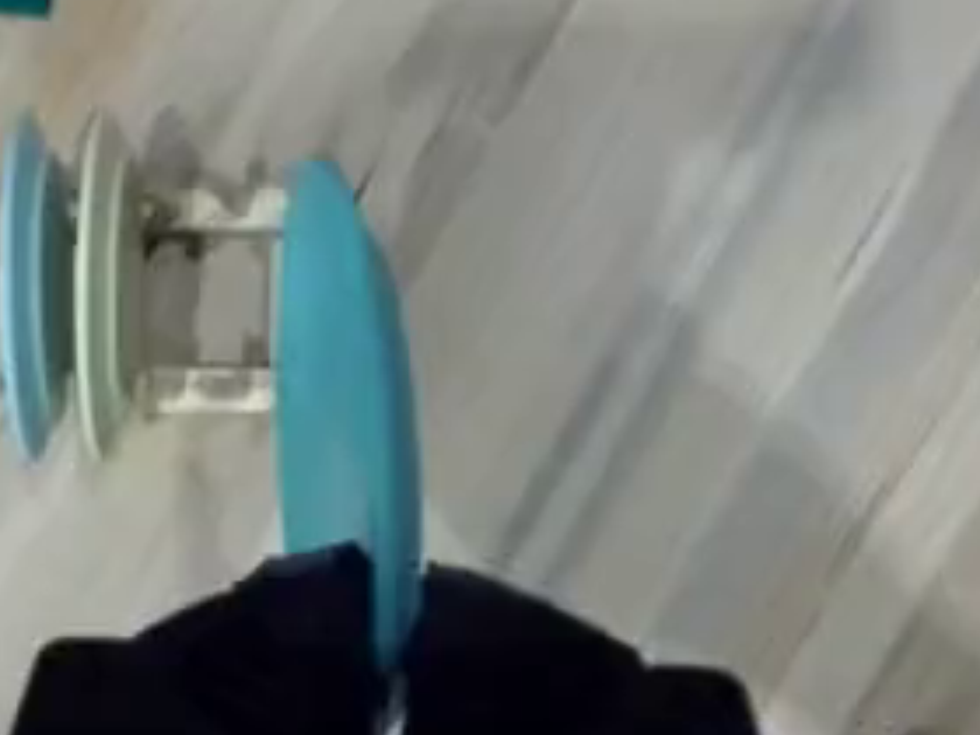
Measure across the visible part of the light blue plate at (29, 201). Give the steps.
Real span ≈ 10.4 cm
Edges: (35, 120), (35, 460)
Span in pixels = 460 - 120 = 340 px
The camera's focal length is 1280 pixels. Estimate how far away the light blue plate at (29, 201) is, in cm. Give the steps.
Depth = focal length * real span / span in pixels = 1280 * 10.4 / 340 = 39.2 cm
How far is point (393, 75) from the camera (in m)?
0.48
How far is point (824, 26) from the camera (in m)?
0.47
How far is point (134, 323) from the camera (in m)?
0.44
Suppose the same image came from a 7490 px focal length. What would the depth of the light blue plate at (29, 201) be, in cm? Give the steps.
Depth = focal length * real span / span in pixels = 7490 * 10.4 / 340 = 229.1 cm
